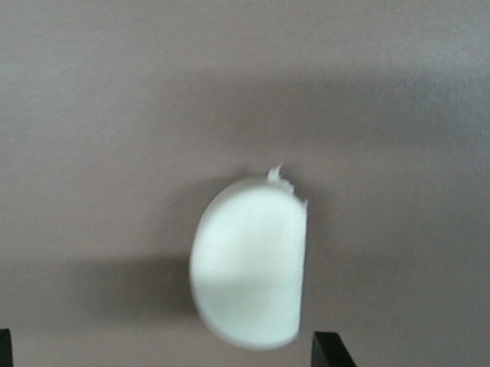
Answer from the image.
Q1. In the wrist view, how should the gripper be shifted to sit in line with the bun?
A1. Right 33 millimeters and up 23 millimeters.

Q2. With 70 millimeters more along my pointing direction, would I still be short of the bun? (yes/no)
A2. No.

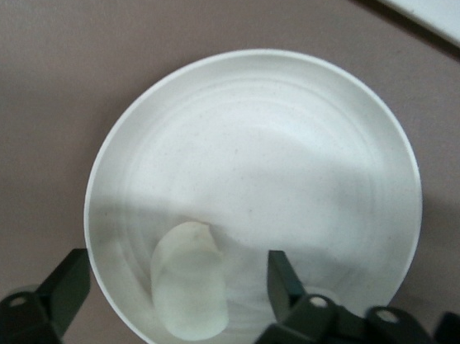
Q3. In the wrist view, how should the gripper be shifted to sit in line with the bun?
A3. Right 5 millimeters and down 17 millimeters.

